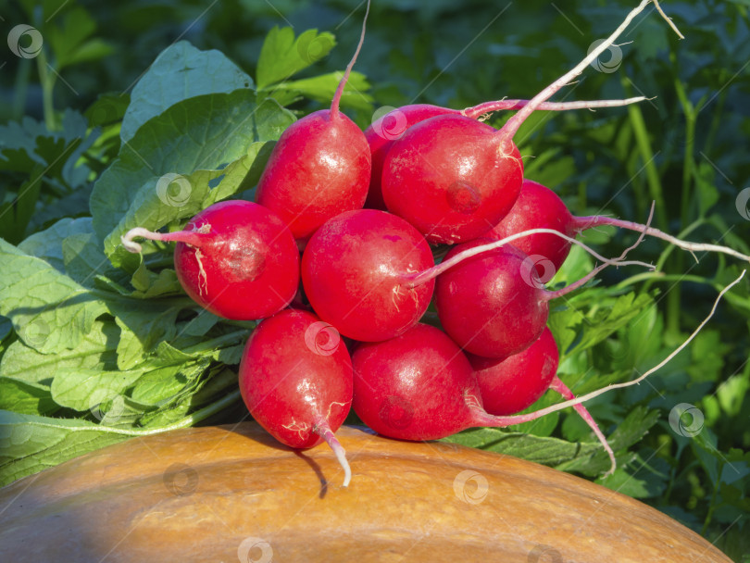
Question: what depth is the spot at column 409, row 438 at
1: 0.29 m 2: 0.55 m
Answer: 1

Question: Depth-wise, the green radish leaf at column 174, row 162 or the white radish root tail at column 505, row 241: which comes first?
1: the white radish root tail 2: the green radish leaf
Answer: 1

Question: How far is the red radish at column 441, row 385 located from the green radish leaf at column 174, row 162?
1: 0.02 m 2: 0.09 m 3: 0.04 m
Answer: 2

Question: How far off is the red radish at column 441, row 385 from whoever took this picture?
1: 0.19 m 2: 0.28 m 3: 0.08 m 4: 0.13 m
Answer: 2

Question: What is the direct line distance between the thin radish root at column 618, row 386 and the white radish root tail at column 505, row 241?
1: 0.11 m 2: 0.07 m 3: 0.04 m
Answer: 3

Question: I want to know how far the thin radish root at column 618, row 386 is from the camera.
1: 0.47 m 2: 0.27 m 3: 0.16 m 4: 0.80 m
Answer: 2

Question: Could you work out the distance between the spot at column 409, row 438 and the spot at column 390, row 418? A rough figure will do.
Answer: 0.01 m

